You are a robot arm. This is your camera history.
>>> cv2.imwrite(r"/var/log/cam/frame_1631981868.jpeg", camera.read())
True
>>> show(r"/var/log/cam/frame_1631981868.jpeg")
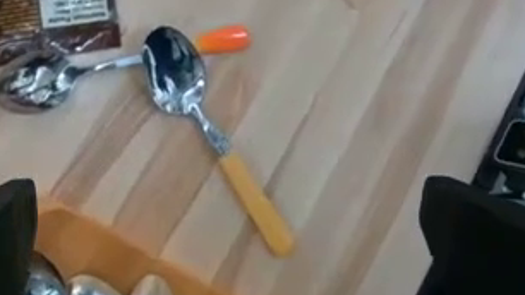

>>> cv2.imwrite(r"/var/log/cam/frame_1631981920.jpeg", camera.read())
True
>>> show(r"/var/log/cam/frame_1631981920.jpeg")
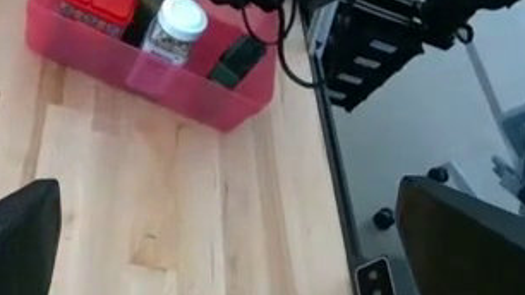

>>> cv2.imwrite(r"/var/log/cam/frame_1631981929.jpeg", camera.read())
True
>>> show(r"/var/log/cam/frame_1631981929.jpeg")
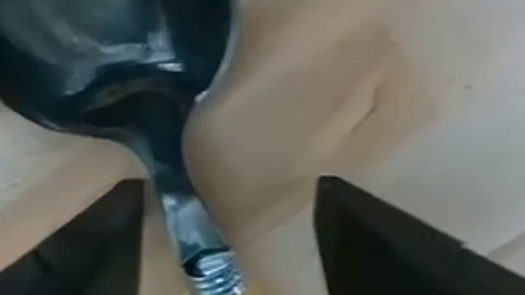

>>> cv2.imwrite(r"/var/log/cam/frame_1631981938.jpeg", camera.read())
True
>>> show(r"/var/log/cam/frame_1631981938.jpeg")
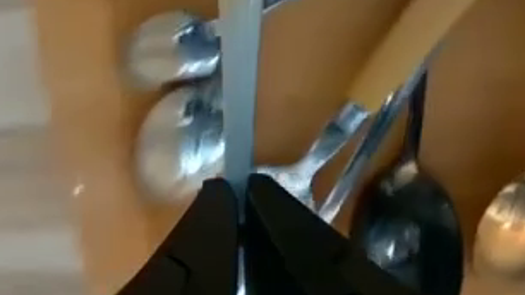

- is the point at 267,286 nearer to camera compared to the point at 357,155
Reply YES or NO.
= YES.
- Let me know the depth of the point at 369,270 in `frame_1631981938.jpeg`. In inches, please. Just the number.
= 3
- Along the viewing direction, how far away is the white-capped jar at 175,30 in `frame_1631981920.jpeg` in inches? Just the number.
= 19
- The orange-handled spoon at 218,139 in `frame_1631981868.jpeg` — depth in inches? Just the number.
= 14
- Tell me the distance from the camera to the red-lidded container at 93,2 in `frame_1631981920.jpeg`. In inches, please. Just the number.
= 19
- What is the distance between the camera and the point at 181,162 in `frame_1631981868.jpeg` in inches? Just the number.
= 14
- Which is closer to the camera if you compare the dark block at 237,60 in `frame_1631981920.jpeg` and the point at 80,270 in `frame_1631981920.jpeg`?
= point at 80,270 in `frame_1631981920.jpeg`
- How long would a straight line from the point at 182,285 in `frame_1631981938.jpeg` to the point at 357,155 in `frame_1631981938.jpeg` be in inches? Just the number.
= 6
